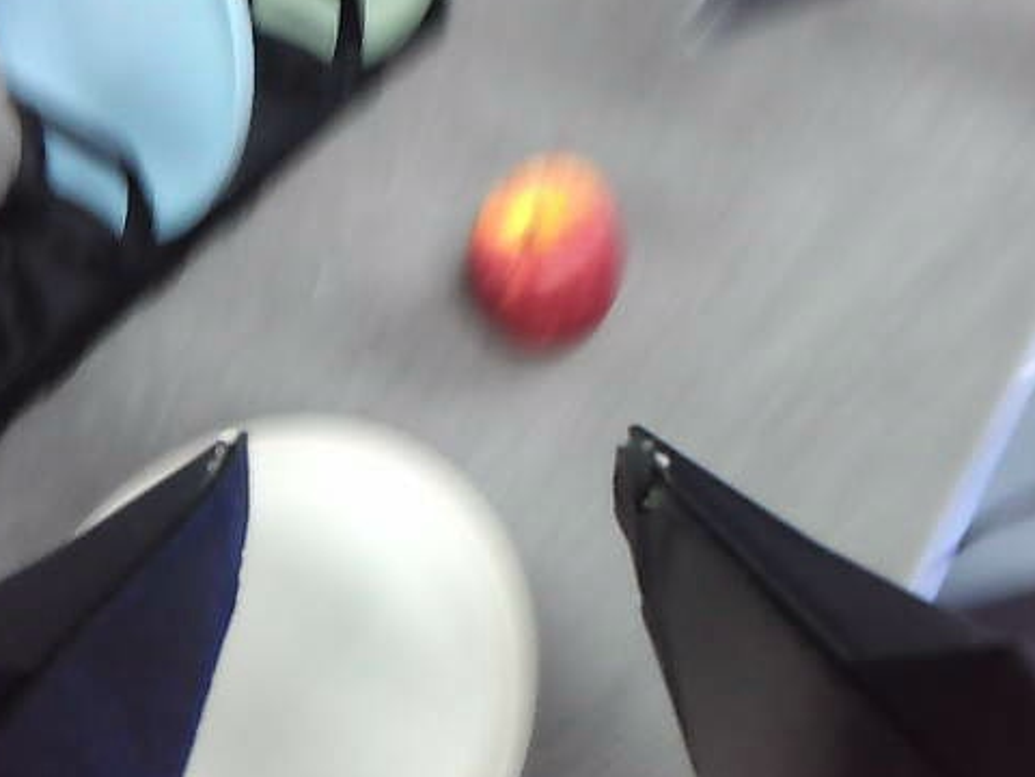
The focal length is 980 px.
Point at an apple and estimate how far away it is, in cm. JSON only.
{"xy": [546, 249], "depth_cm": 42.4}
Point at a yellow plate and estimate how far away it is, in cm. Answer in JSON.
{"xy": [378, 609], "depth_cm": 40.0}
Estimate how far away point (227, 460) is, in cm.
12.0
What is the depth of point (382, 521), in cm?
41.4
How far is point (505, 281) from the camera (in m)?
0.428
